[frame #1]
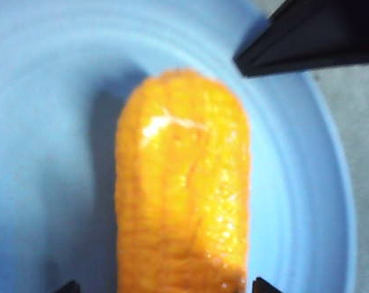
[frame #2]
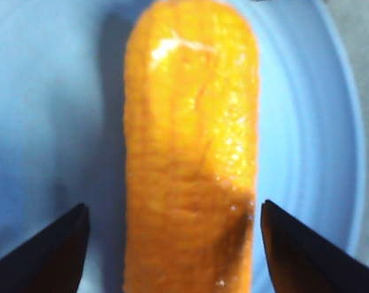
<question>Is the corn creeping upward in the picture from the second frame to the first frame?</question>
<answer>no</answer>
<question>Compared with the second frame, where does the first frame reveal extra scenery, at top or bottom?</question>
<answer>top</answer>
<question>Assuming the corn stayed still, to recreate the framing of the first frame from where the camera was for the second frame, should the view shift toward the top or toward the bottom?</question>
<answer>toward the top</answer>
